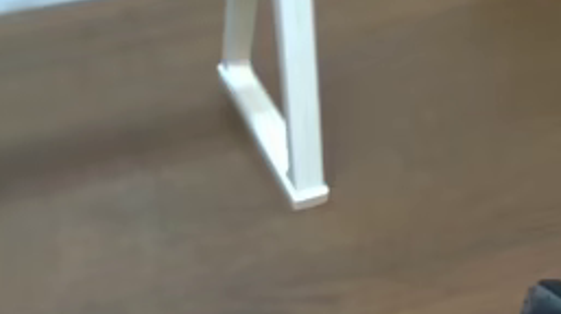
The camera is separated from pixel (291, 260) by 47.4 centimetres.
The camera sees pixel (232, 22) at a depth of 54.4 centimetres.
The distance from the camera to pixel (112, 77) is 60.9 centimetres.
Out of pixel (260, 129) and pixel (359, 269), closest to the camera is pixel (359, 269).
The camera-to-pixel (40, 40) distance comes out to 64.8 centimetres.
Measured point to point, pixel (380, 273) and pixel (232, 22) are 21.3 centimetres apart.
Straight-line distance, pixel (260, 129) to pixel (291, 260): 11.3 centimetres.
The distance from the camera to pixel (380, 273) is 47.1 centimetres.
